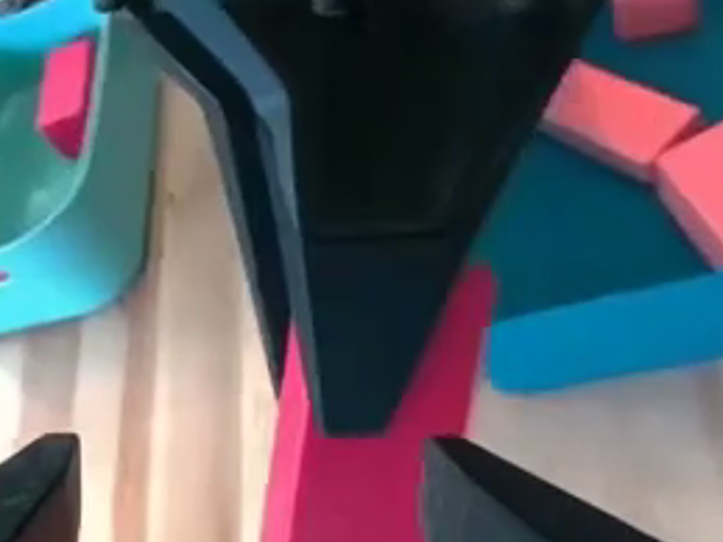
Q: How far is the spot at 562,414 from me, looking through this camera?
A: 34.3 cm from the camera.
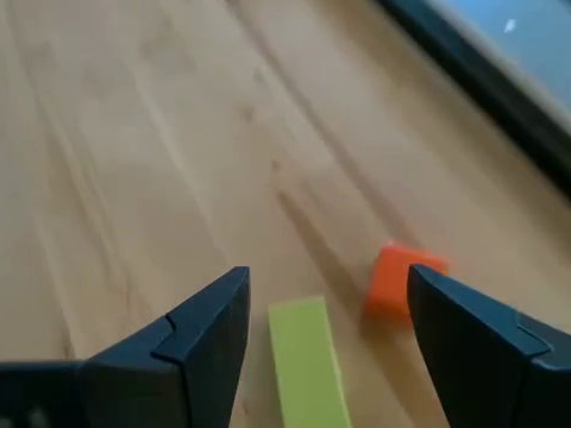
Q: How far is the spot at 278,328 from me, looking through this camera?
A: 18.8 cm from the camera.
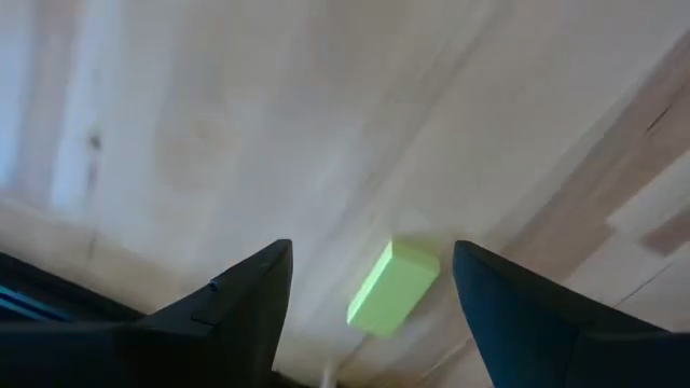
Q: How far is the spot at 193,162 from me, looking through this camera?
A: 17.5 cm from the camera.
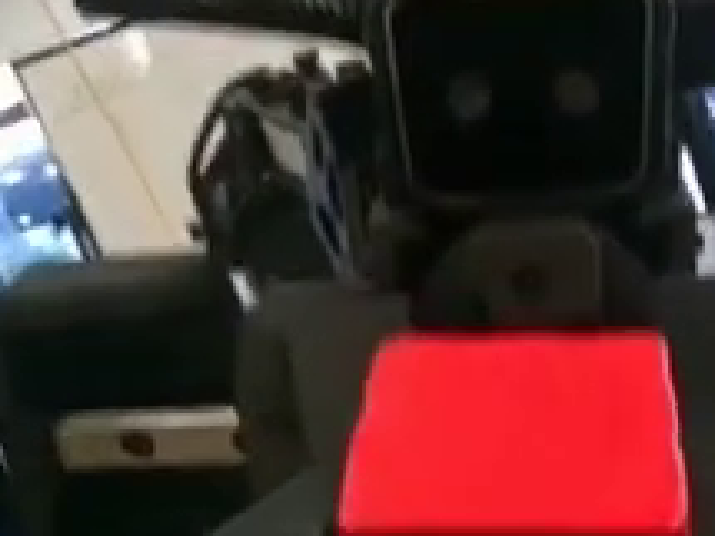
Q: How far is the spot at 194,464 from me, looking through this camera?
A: 20.0 cm from the camera.
